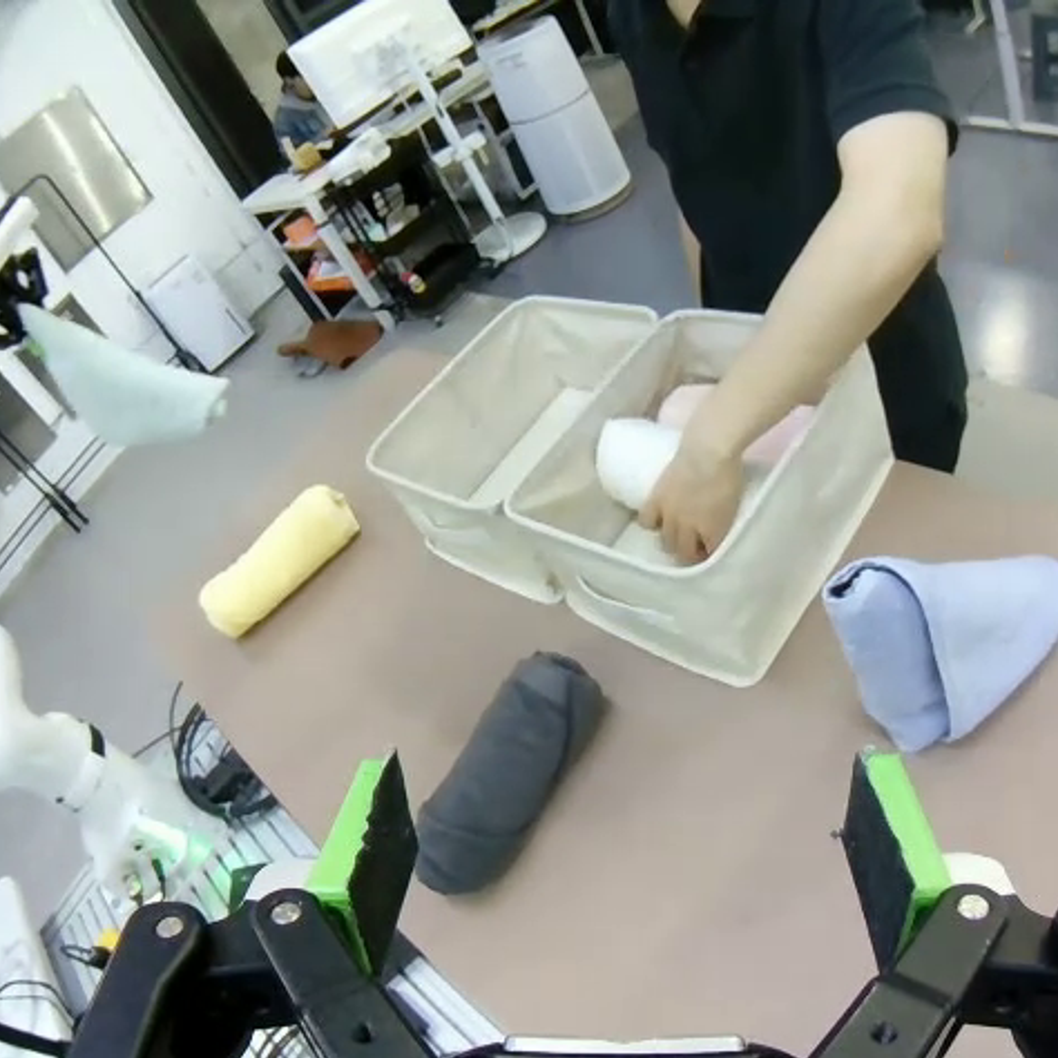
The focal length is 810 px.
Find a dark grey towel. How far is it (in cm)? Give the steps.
Position in the image: (539, 724)
Edge pixels: (432, 887), (579, 665)
Apparent size = sqrt((579 - 432)**2 + (887 - 665)**2) = 266 px
Actual size ~ 21.0 cm
Depth = focal length * actual size / apparent size = 810 * 21.0 / 266 = 63.9 cm
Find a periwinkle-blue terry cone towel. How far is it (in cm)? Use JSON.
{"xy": [940, 641], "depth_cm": 46.8}
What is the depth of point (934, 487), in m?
0.691
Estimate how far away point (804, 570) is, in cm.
64.7
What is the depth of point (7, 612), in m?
3.301
